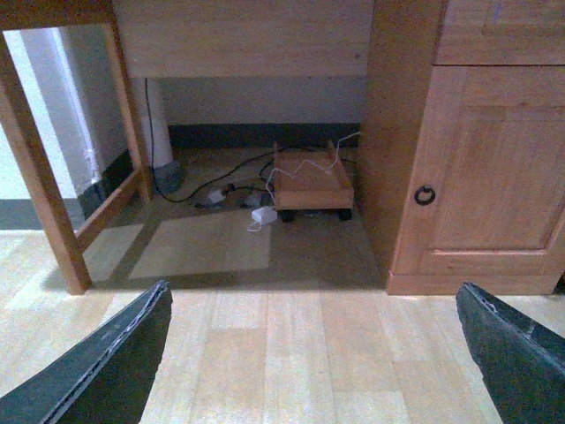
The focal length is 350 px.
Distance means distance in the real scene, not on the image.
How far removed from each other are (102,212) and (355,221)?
0.773m

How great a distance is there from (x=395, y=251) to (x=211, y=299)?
454 mm

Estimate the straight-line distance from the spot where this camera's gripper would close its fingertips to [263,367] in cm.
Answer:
66.5

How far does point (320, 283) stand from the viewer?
35.95 inches

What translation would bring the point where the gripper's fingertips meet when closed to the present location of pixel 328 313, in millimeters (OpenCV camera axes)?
(100, 205, 725)

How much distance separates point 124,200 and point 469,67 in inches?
39.50

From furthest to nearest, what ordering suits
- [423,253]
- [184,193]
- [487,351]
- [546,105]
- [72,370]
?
[184,193] → [423,253] → [546,105] → [487,351] → [72,370]

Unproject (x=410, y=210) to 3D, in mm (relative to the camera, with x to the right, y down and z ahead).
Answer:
(271, -12, 748)

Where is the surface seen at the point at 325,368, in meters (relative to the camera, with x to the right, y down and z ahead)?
(0.085, 0.304, 0.698)

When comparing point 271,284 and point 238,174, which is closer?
point 271,284

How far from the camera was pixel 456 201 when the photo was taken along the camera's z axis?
733mm

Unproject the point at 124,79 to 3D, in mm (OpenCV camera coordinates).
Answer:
(-477, -414, 1053)

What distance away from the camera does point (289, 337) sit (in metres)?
0.766

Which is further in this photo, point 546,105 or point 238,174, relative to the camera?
point 238,174

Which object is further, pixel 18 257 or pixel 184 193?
pixel 184 193

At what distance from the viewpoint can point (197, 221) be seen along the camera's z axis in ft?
3.872

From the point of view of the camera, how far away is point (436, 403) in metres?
0.632

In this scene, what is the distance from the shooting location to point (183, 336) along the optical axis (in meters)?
0.769

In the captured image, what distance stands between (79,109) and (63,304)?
0.547 metres

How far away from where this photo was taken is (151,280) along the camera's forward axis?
925 millimetres

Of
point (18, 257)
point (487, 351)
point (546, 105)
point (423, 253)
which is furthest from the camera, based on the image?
point (18, 257)

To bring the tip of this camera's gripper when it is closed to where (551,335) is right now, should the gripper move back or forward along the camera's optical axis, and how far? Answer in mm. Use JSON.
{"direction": "back", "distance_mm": 24}

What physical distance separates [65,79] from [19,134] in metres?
0.375

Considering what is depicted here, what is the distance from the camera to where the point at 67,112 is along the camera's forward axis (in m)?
0.983

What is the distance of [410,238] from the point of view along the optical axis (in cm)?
78.1

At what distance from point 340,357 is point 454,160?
458 millimetres

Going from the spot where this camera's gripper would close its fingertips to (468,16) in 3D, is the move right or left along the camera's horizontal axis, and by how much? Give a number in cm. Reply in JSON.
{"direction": "right", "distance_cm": 29.2}
